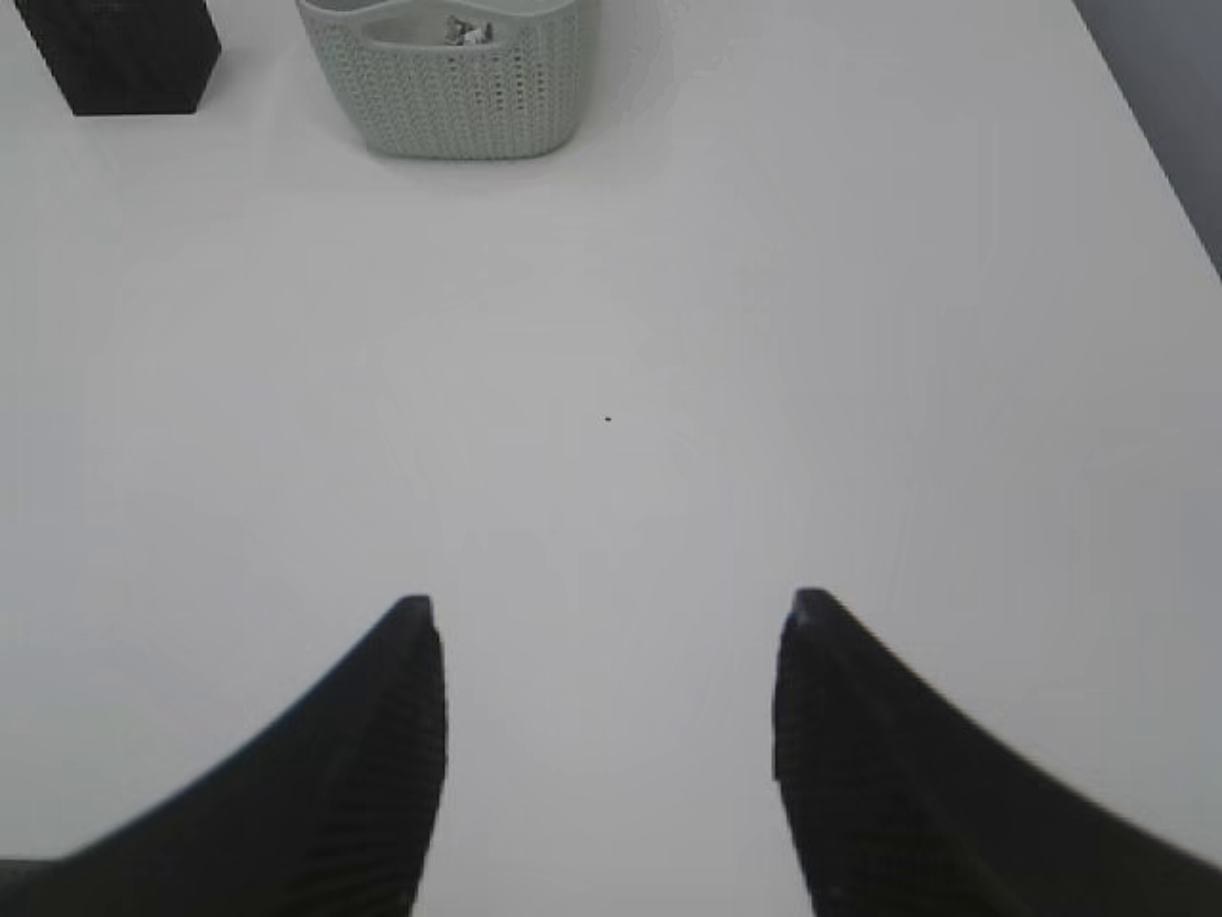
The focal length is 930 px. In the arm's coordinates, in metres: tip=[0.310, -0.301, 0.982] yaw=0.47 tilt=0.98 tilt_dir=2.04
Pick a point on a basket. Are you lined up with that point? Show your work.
Basket: at (426, 96)
Where the gripper would land, going straight down: (592, 853)
Error right in the image ≈ -0.083 m
Error up in the image ≈ 0.355 m
Image right, in the arm's axes = (cos(yaw), sin(yaw)) = (cos(0.47), sin(0.47)) = (0.892, 0.453)
Image up, in the arm's axes = (-sin(yaw), cos(yaw)) = (-0.453, 0.892)
Move = error right × image right + error up × image up = -0.083 × (0.892, 0.453) + 0.355 × (-0.453, 0.892) = (-0.235, 0.279) m
Target = tip + move = (0.310, -0.301) + (-0.235, 0.279) = (0.075, -0.022) m
Distance to move = √((-0.235)² + 0.279²) = 0.365 m
Lined up (within 0.02 m)? 0.365 ≥ 0.02, so no
